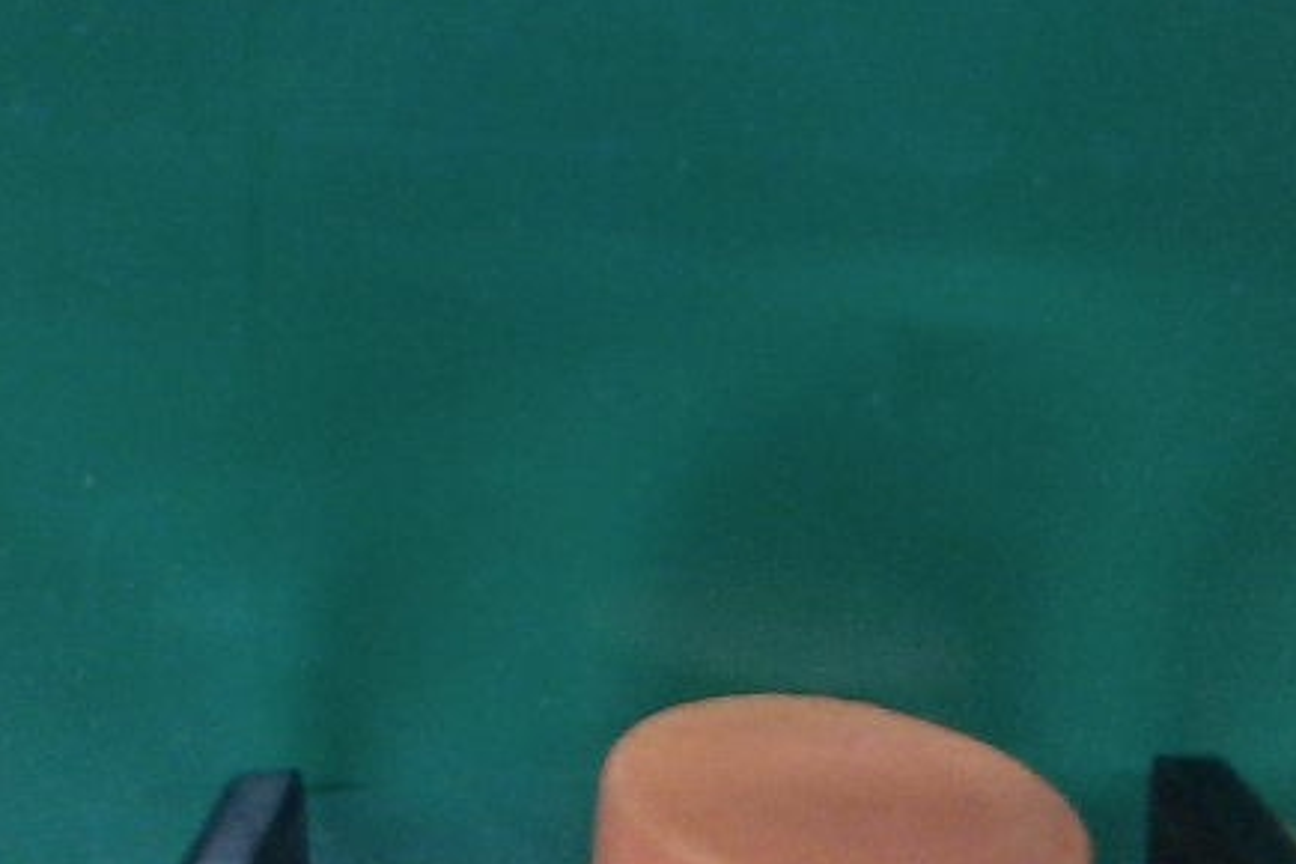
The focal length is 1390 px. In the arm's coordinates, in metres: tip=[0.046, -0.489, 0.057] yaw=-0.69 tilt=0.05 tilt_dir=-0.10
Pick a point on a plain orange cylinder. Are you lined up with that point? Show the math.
Plain orange cylinder: pixel (805, 850)
Spot straight below the gripper: (718, 796)
Offset right in the image ~ 0.004 m
Offset up in the image ~ 0.009 m, after correcting for the viewing angle (in raw pixels, the point is below the landing spot)
Image right, in the arm's axes = (cos(yaw), sin(yaw)) = (cos(-0.69), sin(-0.69)) = (0.771, -0.637)
Image up, in the arm's axes = (-sin(yaw), cos(yaw)) = (0.637, 0.771)
Move = offset right * image right + offset up * image up = 0.004 * (0.771, -0.637) + 0.009 * (0.637, 0.771) = (0.009, 0.004) m
Target = tip + move = (0.046, -0.489) + (0.009, 0.004) = (0.055, -0.485) m
Length of the move = sqrt(0.009**2 + 0.004**2) = 0.010 m
Lined up (within 0.02 m)? 0.010 < 0.02, so yes
